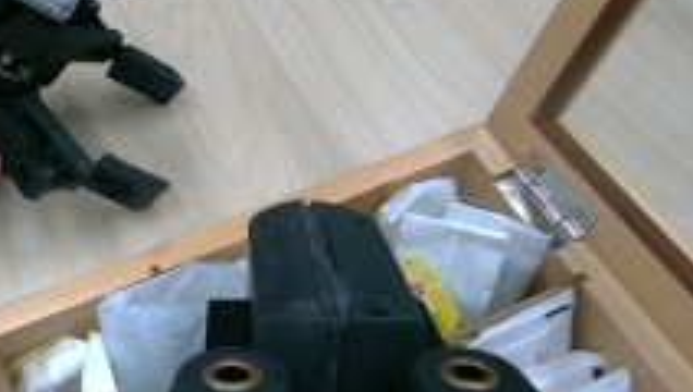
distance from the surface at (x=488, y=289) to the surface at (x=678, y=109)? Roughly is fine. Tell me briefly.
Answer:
About 21 centimetres, straight-line.
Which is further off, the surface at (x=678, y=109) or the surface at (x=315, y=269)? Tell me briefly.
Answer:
The surface at (x=678, y=109) is more distant.
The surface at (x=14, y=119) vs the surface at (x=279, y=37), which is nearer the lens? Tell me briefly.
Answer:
I'd say the surface at (x=14, y=119).
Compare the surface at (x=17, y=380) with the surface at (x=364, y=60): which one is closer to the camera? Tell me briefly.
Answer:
the surface at (x=17, y=380)
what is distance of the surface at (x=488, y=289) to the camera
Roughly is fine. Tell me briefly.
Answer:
Somewhere near 28 centimetres.
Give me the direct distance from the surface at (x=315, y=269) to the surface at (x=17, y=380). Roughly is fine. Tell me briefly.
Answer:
Just about 22 centimetres.
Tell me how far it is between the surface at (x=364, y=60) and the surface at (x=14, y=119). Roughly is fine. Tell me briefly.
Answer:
They're about 22 centimetres apart.
